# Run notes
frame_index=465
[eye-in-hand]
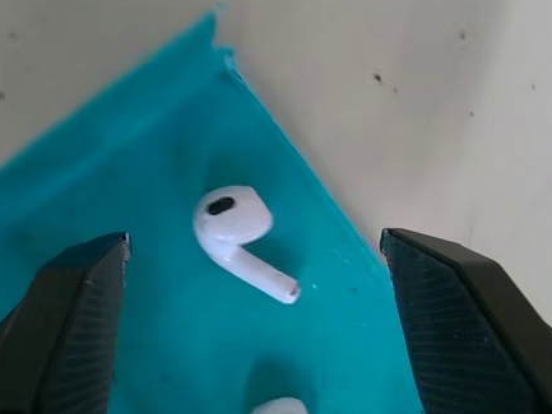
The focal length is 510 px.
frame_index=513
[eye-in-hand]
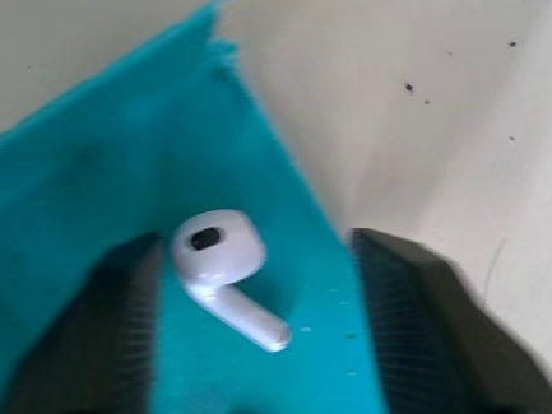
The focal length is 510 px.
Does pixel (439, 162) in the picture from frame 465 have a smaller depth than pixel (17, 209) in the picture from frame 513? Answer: No.
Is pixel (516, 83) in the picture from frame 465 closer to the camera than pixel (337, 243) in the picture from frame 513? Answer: No.
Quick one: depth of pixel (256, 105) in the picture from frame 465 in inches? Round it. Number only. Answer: 5
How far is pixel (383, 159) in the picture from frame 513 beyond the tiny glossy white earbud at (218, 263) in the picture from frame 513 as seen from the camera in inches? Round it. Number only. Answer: 1
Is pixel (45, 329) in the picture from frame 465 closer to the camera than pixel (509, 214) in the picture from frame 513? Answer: Yes.
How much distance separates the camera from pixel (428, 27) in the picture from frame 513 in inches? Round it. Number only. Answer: 5
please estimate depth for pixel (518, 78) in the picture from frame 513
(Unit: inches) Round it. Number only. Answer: 5
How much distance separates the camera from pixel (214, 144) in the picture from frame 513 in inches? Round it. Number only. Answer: 4
